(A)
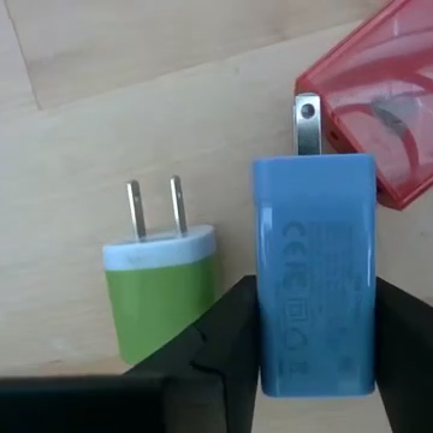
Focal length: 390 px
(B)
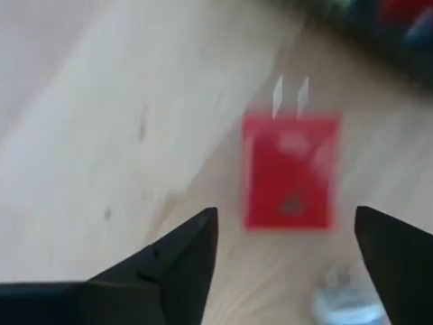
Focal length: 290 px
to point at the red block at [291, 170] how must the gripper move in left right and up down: right 6 millimeters / up 5 millimeters
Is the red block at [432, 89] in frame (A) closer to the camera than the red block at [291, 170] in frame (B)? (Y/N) Y
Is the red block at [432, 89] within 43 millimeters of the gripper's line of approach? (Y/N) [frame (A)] N
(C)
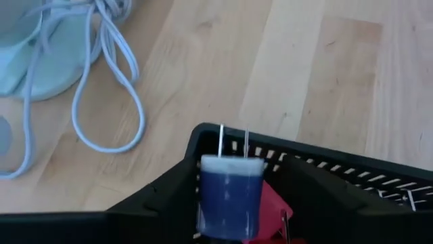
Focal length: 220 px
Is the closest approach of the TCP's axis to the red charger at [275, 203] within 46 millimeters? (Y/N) Y
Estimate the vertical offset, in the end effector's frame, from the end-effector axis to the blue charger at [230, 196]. down 4 millimeters
